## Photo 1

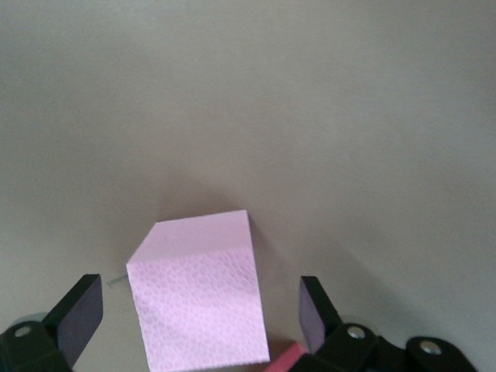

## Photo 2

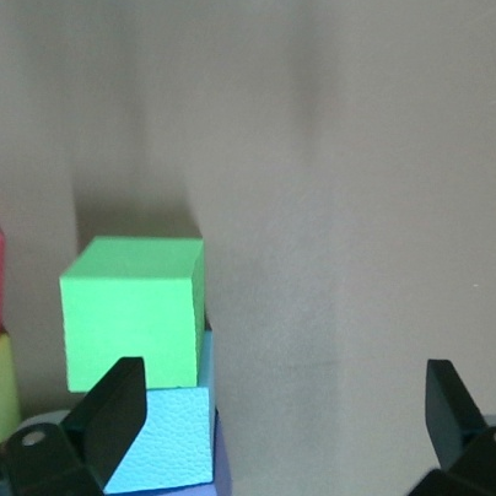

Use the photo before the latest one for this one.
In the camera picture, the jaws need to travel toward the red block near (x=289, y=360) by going down.
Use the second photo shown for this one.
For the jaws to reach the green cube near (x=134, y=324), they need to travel 7.5 centimetres left, 0.2 centimetres up and 5.8 centimetres forward.
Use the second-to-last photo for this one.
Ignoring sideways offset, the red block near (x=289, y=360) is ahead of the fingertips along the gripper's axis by 5.2 centimetres.
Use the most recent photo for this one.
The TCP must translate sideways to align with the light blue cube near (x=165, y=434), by 6.6 centimetres left.
